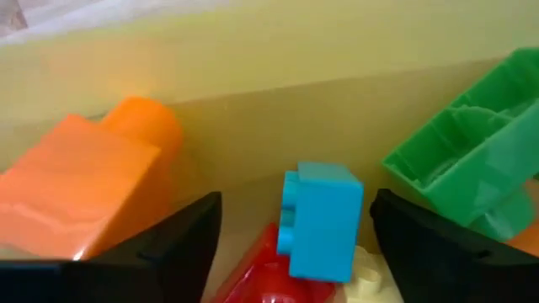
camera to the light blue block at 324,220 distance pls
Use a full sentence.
In this image, the depth of the light blue block at 324,220 is roughly 8.0 cm.
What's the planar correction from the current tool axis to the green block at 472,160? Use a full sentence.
In the plane normal to the approach direction, the tool must move to align with the green block at 472,160 by 4.8 cm to the right and 2.7 cm up.
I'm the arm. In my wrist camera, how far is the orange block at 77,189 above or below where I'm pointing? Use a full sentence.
To bring the jaws onto the orange block at 77,189 vertically in the wrist view, the gripper should travel 2.0 cm up.
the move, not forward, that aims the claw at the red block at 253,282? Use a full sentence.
Before approaching the red block at 253,282, the arm must first move 1.6 cm to the left and 2.1 cm down.
